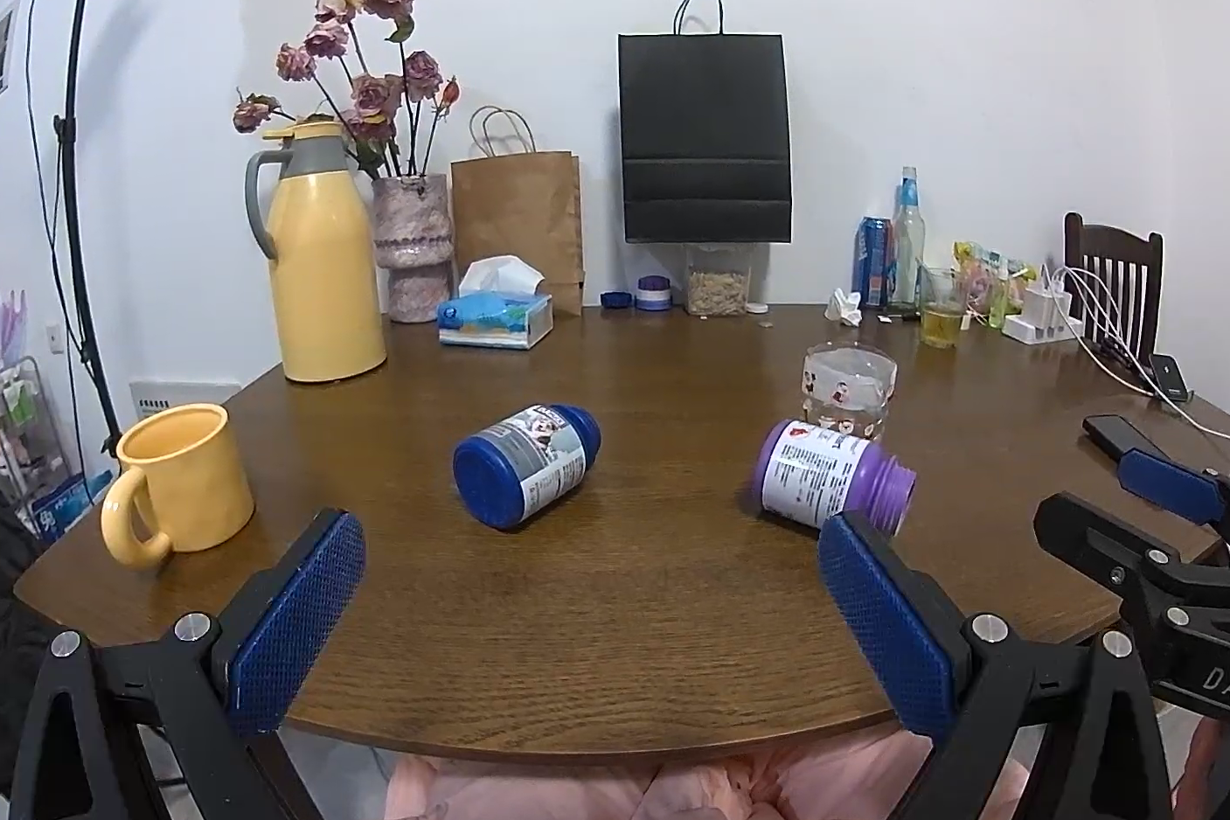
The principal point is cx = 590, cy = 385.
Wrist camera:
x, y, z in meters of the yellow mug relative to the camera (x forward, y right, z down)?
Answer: (0.273, -0.265, 0.075)
